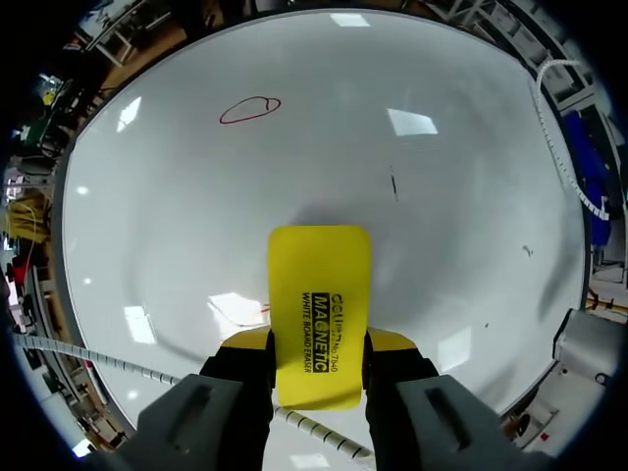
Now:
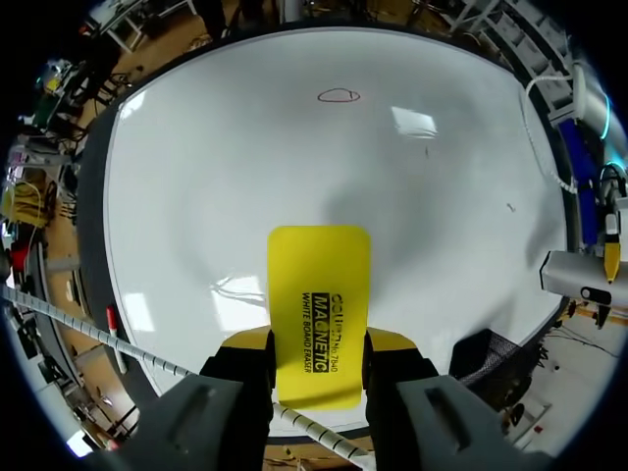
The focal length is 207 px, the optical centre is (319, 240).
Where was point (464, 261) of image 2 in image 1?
[446, 348]
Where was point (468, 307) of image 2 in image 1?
hidden
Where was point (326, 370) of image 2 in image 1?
moved
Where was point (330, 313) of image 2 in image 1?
moved
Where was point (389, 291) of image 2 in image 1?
hidden
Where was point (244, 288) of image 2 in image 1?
[166, 367]
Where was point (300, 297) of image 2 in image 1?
moved
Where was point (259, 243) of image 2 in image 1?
[165, 327]
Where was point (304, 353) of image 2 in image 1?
moved
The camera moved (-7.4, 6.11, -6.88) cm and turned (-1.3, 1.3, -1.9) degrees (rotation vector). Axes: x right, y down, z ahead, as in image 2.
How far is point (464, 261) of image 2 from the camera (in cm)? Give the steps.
Same point in image 1: (446, 348)
Lens distortion: too large to triangulate
Estimated depth ~ 19.7 cm
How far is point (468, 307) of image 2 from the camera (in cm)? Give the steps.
Same point in image 1: hidden, so can't triangulate
Estimated depth ~ 19.8 cm
